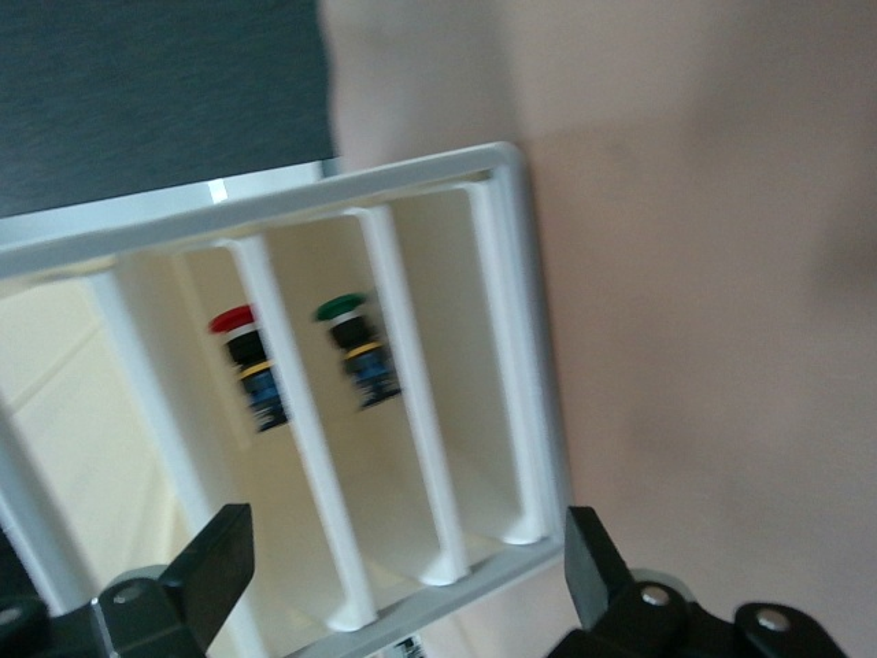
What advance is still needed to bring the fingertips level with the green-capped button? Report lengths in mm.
About 199 mm along the axis.
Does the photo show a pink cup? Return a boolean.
false
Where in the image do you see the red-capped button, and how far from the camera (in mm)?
<254, 362>, 322 mm
